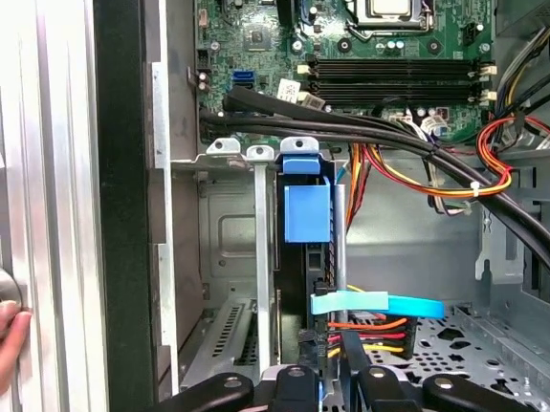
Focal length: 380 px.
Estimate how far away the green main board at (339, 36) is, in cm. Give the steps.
True span ~ 24.5 cm
Edges: (197, 36), (491, 36)
Span in the image = 491 - 197 = 294 px
Distance from the camera = focal length * true span / span in the image = 380 * 24.5 / 294 = 31.7 cm
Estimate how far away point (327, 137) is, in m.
0.241
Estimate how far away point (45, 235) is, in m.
0.321
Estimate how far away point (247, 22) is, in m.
0.305
